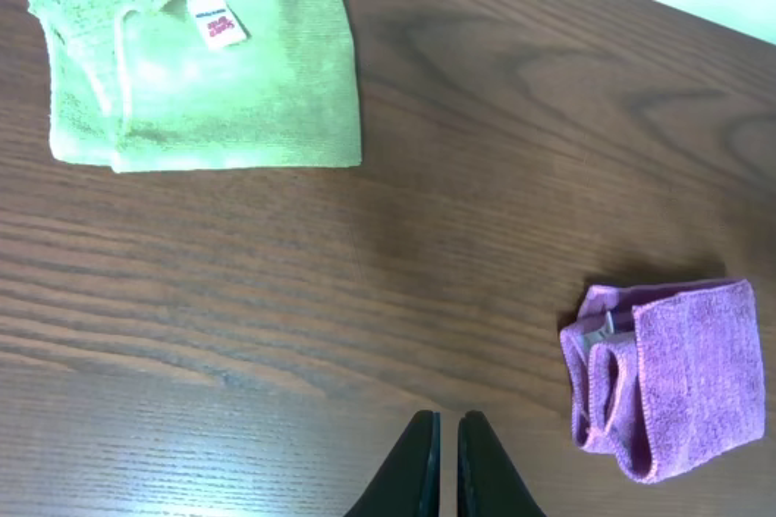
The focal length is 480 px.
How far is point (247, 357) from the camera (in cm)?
28.5
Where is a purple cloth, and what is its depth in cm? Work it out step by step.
Pixel: (666, 376)
Endpoints: (654, 286), (675, 474)
Size in the image = sqrt((675 - 654)^2 + (474 - 286)^2) = 189 px
Actual size ≈ 12.7 cm
Distance from the camera = focal length * actual size / size in the image = 480 * 12.7 / 189 = 32.3 cm
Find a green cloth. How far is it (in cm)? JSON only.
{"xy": [170, 105], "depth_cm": 27.1}
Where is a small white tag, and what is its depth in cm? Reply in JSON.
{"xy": [216, 21], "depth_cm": 26.6}
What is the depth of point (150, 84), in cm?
26.7
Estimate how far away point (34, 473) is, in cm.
25.0
